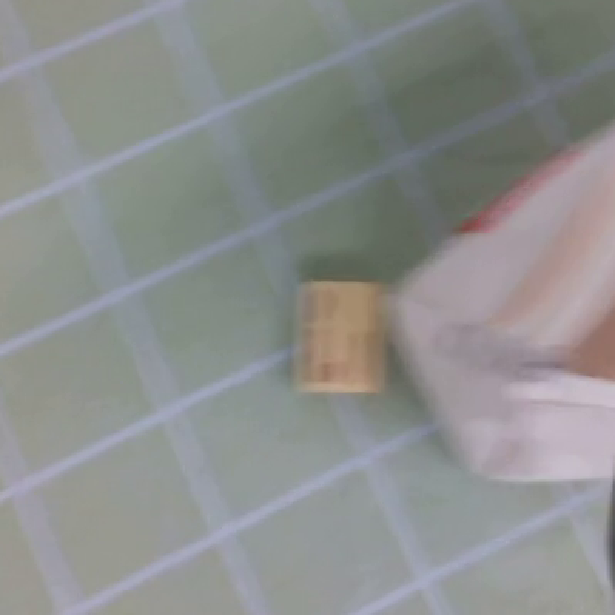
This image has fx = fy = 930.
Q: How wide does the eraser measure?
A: 2.8 cm
